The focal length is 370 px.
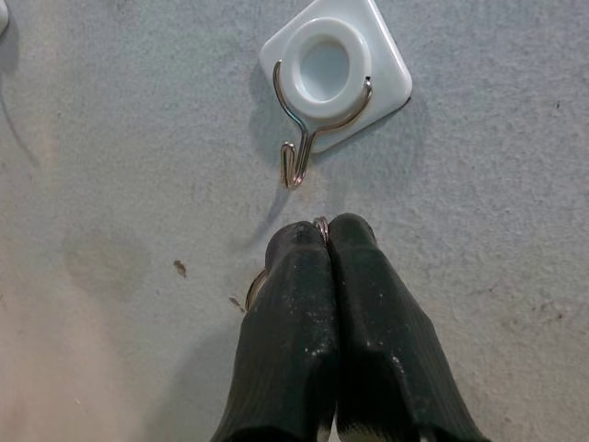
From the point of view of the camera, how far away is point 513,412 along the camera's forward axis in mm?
120

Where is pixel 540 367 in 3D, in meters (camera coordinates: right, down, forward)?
(0.075, 0.047, 0.113)

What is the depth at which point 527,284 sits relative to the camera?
0.109 metres

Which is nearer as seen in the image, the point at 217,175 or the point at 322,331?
the point at 322,331

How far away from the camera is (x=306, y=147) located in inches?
5.15

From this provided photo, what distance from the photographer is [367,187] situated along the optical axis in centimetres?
12.6

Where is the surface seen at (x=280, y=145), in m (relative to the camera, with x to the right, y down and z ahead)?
(-0.005, -0.025, 0.138)

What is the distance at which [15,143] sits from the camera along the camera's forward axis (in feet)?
0.751

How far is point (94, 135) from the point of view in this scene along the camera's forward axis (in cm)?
19.0

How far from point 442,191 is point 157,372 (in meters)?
0.186

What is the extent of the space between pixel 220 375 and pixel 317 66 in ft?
0.497

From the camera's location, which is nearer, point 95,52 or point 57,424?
point 95,52

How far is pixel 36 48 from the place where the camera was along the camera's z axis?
0.196 meters

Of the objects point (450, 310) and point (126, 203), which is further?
point (126, 203)

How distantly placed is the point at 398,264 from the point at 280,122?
0.213ft

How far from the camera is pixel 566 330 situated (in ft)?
0.352

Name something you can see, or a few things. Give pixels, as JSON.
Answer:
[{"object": "wire hook", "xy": [296, 165]}]

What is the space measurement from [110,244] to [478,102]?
18.9cm
